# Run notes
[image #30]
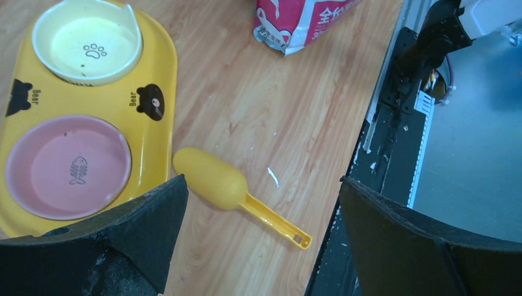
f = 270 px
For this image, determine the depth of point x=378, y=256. roughly 9.9 cm
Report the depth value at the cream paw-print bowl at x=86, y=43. roughly 37.4 cm
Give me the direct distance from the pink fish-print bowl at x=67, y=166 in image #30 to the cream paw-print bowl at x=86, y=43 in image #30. roughly 17.7 cm
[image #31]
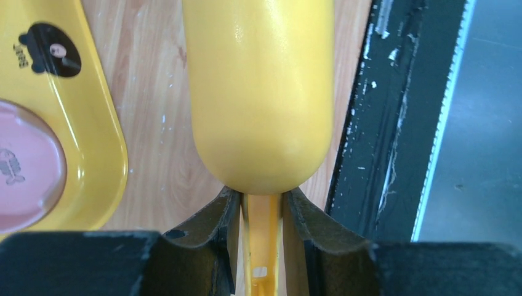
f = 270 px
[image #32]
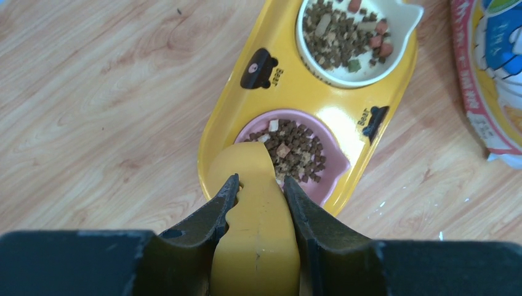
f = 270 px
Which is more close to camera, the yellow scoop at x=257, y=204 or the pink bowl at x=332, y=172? the yellow scoop
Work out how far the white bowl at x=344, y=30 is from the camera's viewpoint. roughly 31.0 cm
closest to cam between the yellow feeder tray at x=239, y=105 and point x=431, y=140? the yellow feeder tray at x=239, y=105
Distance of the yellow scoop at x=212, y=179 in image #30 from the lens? roughly 35.9 cm
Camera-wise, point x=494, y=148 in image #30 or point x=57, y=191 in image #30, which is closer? point x=57, y=191 in image #30
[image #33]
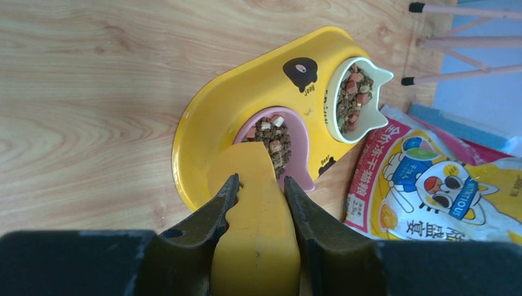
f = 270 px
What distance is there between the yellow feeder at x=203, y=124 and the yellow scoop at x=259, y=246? roughly 22.0 cm
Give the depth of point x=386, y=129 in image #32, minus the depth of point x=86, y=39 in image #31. 8.3 cm
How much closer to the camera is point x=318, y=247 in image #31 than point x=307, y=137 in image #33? 29.8 cm
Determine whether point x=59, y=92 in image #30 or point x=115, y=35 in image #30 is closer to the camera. point x=59, y=92 in image #30
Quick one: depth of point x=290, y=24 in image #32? roughly 29.9 cm
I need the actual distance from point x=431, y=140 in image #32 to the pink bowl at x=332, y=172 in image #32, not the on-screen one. roughly 16.5 cm
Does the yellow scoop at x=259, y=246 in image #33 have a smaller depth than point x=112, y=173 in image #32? yes
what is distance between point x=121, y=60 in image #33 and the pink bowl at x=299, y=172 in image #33 roughly 24.5 cm
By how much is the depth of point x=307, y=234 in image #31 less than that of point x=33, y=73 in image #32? 24.9 cm
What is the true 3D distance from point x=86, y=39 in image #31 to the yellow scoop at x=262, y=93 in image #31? roughly 28.5 cm
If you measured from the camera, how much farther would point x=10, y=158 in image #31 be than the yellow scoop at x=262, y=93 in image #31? roughly 18.4 cm
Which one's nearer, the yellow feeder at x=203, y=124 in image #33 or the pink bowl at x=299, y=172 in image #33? the yellow feeder
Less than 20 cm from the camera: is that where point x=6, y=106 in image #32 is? no
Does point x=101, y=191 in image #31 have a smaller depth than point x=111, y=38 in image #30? yes
